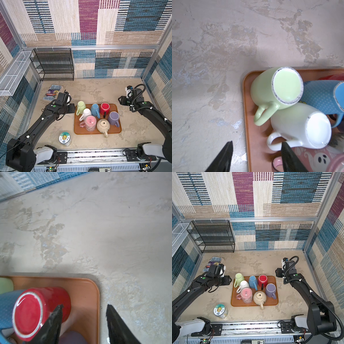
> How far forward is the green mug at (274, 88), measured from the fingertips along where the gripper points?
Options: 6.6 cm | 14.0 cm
6.6 cm
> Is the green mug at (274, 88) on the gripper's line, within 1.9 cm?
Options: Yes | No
No
